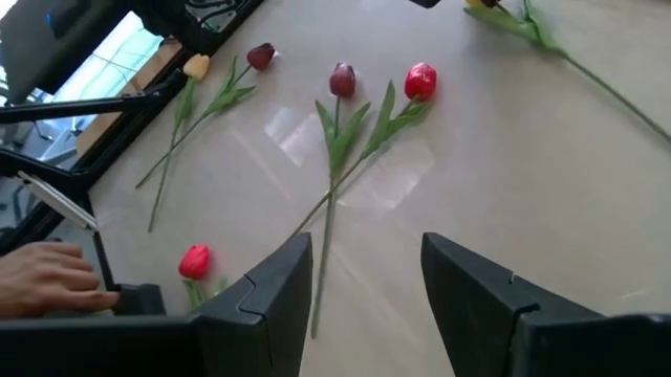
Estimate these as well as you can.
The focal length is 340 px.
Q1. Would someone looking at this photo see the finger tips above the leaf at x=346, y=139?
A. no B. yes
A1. A. no

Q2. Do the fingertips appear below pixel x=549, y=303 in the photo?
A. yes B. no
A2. B. no

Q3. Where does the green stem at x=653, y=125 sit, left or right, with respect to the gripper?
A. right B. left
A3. A. right

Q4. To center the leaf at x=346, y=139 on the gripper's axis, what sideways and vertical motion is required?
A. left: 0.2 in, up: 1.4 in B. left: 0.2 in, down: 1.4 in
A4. B. left: 0.2 in, down: 1.4 in

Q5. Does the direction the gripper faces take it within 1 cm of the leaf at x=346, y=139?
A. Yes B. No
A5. B. No

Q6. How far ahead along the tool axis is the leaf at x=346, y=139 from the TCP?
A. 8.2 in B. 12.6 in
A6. B. 12.6 in

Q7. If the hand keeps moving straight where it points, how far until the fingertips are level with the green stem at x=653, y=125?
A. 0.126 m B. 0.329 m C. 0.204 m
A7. C. 0.204 m

